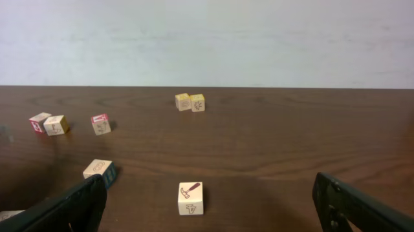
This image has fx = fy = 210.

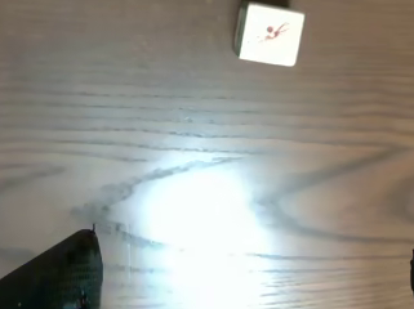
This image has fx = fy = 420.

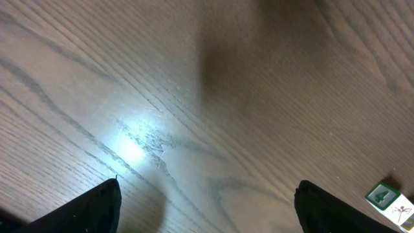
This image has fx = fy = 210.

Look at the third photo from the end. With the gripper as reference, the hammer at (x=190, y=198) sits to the left.
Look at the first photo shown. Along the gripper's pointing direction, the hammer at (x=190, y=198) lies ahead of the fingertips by 11.5 cm.
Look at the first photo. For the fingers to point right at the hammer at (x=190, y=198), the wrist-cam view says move down.
